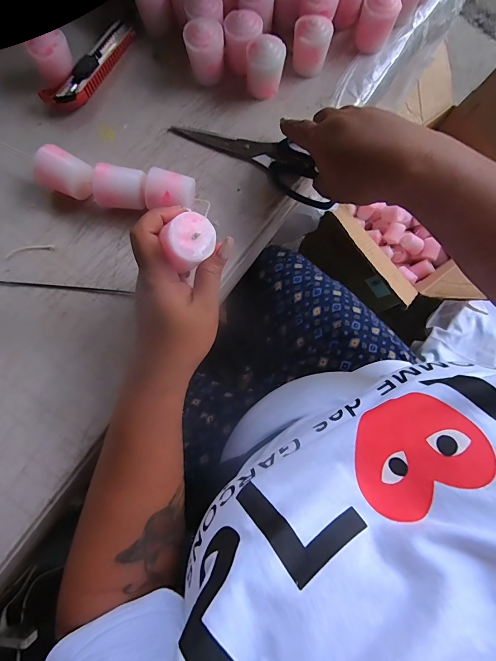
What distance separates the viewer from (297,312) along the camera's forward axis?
464mm

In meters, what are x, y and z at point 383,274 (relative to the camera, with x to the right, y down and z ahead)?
(0.215, -0.089, 0.532)

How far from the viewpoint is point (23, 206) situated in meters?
0.331

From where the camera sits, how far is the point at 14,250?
1.061 ft

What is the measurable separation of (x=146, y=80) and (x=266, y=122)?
143 millimetres

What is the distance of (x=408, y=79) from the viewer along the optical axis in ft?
1.636

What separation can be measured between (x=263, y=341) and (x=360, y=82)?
0.322m

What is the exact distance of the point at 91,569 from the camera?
0.795 ft

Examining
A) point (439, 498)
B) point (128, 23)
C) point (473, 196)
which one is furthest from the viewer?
point (128, 23)

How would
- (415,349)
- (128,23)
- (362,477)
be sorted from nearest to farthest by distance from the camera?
(362,477)
(128,23)
(415,349)

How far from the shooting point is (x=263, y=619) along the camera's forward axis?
15.1cm

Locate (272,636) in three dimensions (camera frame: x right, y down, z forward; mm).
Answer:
(11, 134, 146)

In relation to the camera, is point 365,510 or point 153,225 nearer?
point 365,510

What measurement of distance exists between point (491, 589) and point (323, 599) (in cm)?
6.9

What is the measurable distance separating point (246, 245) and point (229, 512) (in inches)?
9.15

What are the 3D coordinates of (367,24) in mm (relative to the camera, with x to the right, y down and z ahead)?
(123, -315, 345)

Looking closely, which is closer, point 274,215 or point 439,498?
point 439,498

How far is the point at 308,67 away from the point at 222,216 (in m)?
0.185

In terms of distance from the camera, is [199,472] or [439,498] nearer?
[439,498]

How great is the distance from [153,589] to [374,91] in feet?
1.697

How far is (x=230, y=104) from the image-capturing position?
358 mm

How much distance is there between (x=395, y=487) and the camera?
18.2 centimetres

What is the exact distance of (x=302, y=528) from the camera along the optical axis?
17.2 cm
